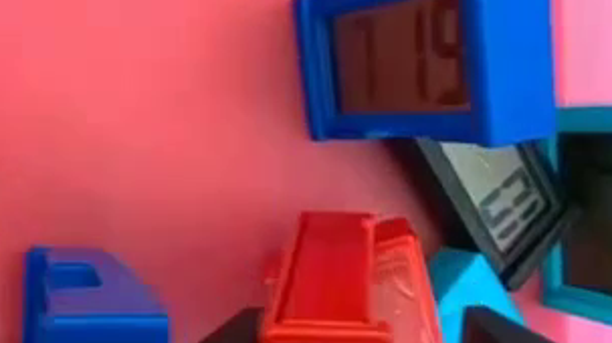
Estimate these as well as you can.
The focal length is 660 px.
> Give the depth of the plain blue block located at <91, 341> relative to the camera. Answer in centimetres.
8
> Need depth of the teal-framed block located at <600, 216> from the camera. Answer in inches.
7
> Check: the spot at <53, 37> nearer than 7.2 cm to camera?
No
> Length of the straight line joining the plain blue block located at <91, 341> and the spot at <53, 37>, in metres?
0.08
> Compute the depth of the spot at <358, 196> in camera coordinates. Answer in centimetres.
17
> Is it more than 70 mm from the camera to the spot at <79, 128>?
Yes
